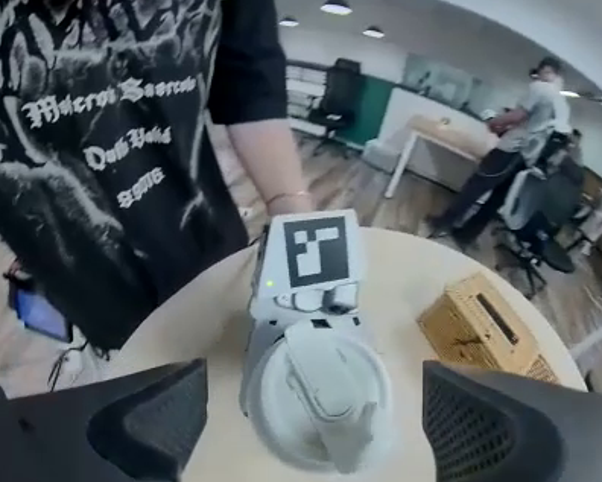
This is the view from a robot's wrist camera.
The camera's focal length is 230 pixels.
The surface at [453, 376] and the surface at [324, 161]: which is further from the camera?

the surface at [324, 161]

Is the surface at [309, 245] less than 0.33m out from the lens?

yes

I want to know how far the surface at [382, 107] is from the camera.

2.64m

Report the depth value at the surface at [204, 268].

0.39m

Between the surface at [513, 244] and the surface at [455, 181], which is further from where the shot was taken?

the surface at [455, 181]

Taking depth into account, what's the distance between the surface at [455, 181] and the surface at [513, 244]?

1.06m

Judging from the image, how far is the surface at [204, 268] from the surface at [309, 245]?

0.28m

